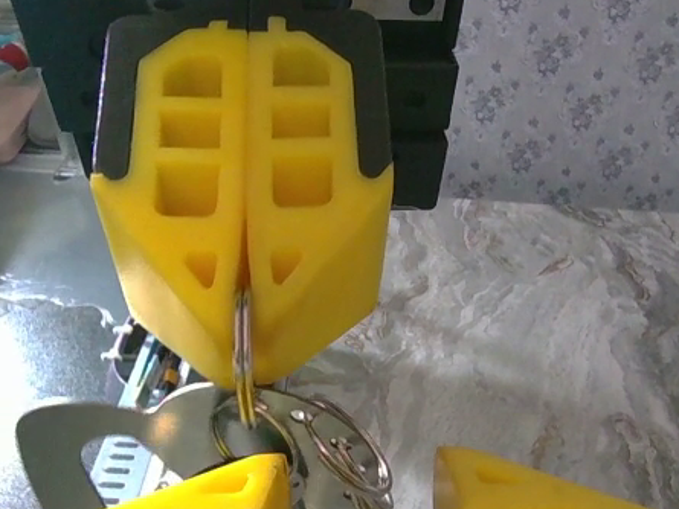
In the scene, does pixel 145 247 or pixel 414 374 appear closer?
pixel 145 247

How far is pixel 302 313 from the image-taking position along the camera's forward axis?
9.7 cm

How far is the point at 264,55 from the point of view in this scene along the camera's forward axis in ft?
0.37

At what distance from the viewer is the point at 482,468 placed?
0.08 meters

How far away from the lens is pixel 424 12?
14.8cm

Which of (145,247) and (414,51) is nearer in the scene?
(145,247)

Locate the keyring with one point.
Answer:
(240,331)

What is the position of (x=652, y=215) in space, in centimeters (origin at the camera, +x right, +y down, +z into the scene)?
(37.5, -4.7, 69.9)

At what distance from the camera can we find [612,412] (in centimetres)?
48.2

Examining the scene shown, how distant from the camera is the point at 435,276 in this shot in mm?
601

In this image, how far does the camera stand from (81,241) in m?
0.62

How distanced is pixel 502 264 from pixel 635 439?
217 mm

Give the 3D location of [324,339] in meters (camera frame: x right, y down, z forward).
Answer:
(-0.003, 0.015, 0.108)

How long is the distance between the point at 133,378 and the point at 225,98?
0.43m

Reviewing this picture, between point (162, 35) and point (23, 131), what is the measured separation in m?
0.75

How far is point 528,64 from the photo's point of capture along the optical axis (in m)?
0.66

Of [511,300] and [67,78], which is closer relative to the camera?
[67,78]

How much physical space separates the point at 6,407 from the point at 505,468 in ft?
1.59
